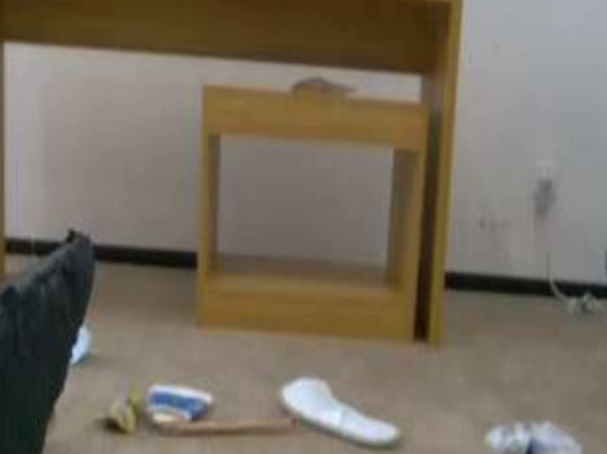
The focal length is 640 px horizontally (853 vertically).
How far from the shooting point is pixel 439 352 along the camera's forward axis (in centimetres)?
161.5

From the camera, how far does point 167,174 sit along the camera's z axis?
226.6 centimetres

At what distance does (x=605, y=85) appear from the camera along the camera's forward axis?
2252 millimetres

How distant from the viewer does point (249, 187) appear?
2.268m

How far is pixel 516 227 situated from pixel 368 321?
88.5cm

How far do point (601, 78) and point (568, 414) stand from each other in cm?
126.1

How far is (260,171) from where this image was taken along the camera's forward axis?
2265mm

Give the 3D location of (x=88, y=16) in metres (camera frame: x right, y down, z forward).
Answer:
(-0.650, -0.476, 1.920)

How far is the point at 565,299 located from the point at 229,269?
4.030 ft

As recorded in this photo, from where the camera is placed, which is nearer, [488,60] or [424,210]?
[424,210]

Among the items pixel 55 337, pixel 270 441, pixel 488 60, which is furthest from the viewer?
pixel 488 60

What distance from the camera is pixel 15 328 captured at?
0.084 m

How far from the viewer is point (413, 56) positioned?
194.8 centimetres

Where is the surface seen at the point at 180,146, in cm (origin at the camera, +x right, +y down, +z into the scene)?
(-43.8, -21.3, 226.4)

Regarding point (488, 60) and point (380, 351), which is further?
point (488, 60)

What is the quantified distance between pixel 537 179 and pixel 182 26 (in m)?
1.303

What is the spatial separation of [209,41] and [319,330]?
75.9 cm

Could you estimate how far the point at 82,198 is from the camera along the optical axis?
2263 mm

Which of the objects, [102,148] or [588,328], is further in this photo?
[102,148]

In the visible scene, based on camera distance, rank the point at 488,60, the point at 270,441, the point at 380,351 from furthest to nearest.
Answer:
1. the point at 488,60
2. the point at 380,351
3. the point at 270,441

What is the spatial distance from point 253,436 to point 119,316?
27.99 inches

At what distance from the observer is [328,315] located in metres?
1.663

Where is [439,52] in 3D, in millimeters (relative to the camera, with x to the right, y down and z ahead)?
(366, -350, 1708)
